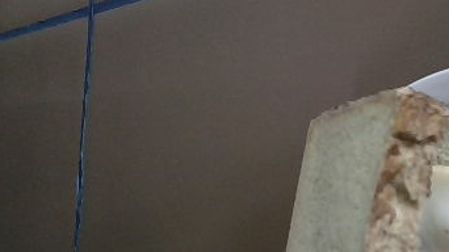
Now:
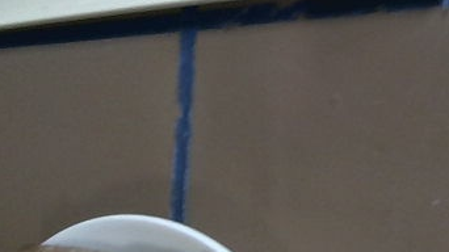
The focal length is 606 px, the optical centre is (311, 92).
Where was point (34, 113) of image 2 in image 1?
[342, 6]
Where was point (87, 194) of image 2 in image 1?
[405, 72]
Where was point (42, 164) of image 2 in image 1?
[354, 51]
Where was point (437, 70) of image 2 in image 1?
out of view
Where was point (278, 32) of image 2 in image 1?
out of view
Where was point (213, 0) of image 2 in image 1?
out of view
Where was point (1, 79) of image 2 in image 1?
out of view
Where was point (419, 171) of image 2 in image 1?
out of view
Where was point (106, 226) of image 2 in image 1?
out of view
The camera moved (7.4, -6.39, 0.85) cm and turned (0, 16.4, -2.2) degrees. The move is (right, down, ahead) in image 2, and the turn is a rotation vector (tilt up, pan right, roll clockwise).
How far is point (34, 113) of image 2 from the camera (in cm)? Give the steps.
Same point in image 1: (342, 6)
Lens distortion: small
With the camera's turn undone = (342, 6) rotated by (0, -16.4, 2.2) degrees = (169, 2)
Disparity in x = 169 − 34 = 135 px
Pixels from centre = 169 − 311 = -142 px
Depth = (focal length × move right − pixels from centre × move ahead) / disparity = (606 × 7.4 − (-142) × 0.85) / 135 = (4484.4 − (-120.7)) / 135 = 4605.1 / 135 = 34.1 cm
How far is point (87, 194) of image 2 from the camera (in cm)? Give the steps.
Same point in image 1: (405, 72)
Lens distortion: small
With the camera's turn undone = (405, 72) rotated by (0, -16.4, 2.2) degrees = (231, 72)
Disparity in x = 231 − 87 = 144 px
Pixels from centre = 231 − 311 = -80 px
Depth = (focal length × move right − pixels from centre × move ahead) / disparity = (606 × 7.4 − (-80) × 0.85) / 144 = (4484.4 − (-68)) / 144 = 4552.4 / 144 = 31.6 cm
